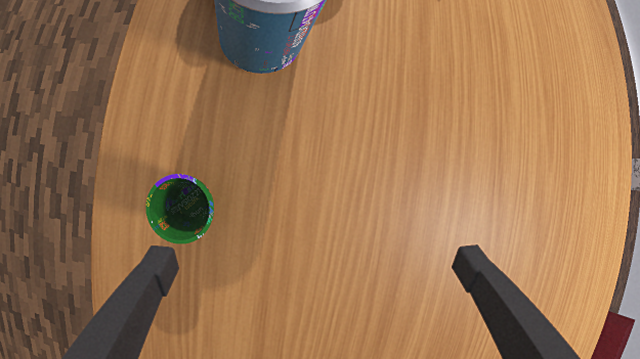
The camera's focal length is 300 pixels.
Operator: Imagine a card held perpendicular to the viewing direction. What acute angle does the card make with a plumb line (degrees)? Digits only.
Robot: 75
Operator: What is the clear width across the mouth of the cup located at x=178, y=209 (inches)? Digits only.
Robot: 1.6
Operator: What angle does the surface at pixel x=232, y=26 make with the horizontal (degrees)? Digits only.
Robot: 90
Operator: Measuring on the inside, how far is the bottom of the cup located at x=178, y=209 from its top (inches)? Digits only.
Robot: 2.2
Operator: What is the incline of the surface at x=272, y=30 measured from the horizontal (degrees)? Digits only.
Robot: 90
